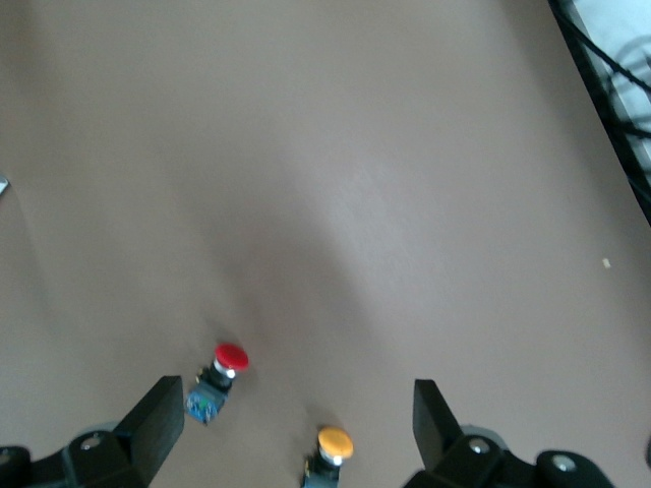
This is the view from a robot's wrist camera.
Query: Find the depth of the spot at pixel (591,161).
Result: 41.3 centimetres
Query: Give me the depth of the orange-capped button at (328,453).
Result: 40.6 centimetres
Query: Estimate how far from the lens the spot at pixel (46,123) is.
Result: 41.7 centimetres
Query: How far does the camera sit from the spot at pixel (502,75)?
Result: 40.8 centimetres
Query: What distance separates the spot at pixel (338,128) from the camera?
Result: 41.4 centimetres
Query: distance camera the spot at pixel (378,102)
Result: 41.2 centimetres
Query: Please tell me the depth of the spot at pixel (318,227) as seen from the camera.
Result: 42.1 centimetres
